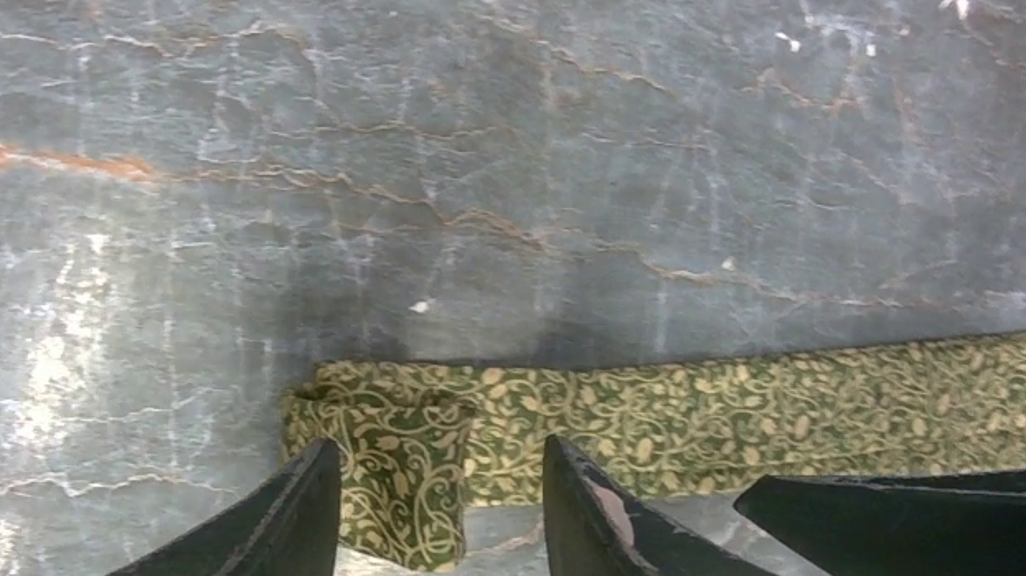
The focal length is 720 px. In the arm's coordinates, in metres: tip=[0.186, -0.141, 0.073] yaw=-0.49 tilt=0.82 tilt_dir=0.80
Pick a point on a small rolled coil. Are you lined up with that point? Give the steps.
Small rolled coil: at (385, 464)
Spot straight below the gripper: (420, 441)
Error right in the picture ~ -0.008 m
Error up in the picture ~ -0.006 m
Picture right, in the arm's axes = (cos(yaw), sin(yaw)) = (cos(-0.49), sin(-0.49)) = (0.882, -0.471)
Picture up, in the arm's axes = (-sin(yaw), cos(yaw)) = (0.471, 0.882)
Move = error right * picture right + error up * picture up = -0.008 * (0.882, -0.471) + (-0.006) * (0.471, 0.882) = (-0.010, -0.002) m
Goal = tip + move = (0.186, -0.141) + (-0.010, -0.002) = (0.176, -0.143) m
Distance to move = sqrt((-0.010)**2 + (-0.002)**2) = 0.010 m
Lined up (within 0.02 m)? 0.010 < 0.02, so yes
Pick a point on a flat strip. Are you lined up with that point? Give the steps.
Flat strip: at (812, 405)
Spot straight below the gripper: (420, 441)
Error right in the picture ~ 0.146 m
Error up in the picture ~ -0.005 m (measured parallel to the ground, though from here the point appears above the landing spot)
Picture right, in the arm's axes = (cos(yaw), sin(yaw)) = (cos(-0.49), sin(-0.49)) = (0.882, -0.471)
Picture up, in the arm's axes = (-sin(yaw), cos(yaw)) = (0.471, 0.882)
Move = error right * picture right + error up * picture up = 0.146 * (0.882, -0.471) + (-0.005) * (0.471, 0.882) = (0.126, -0.073) m
Goal = tip + move = (0.186, -0.141) + (0.126, -0.073) = (0.312, -0.214) m
Distance to move = sqrt(0.126**2 + (-0.073)**2) = 0.146 m
Lined up (within 0.02 m)? 0.146 >= 0.02, so no
